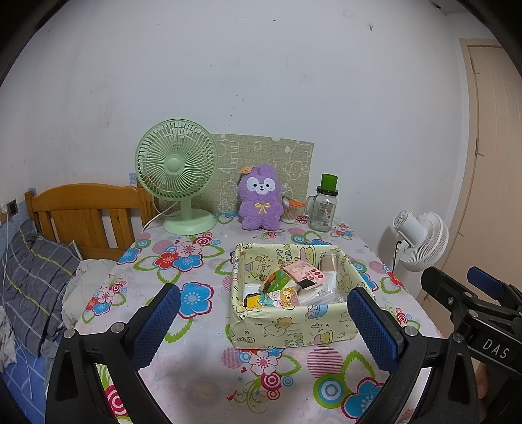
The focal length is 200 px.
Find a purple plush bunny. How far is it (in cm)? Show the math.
Pixel: (259, 202)
Opposite edges: (240, 199), (281, 197)
Size in pixels = √((281 - 240)² + (199 - 197)²) = 41 px
True size ≈ 13.0 cm
Distance = focal length × true size / size in pixels = 200 × 13.0 / 41 = 63.4 cm
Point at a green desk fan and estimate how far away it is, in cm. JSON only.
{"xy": [177, 175], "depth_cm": 43.8}
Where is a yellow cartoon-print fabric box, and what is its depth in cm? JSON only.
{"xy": [290, 323], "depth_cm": 22.0}
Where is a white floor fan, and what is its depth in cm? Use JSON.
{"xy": [419, 241], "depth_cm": 66.0}
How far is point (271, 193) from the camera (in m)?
0.612
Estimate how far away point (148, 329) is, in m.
0.068
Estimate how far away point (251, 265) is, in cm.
35.6
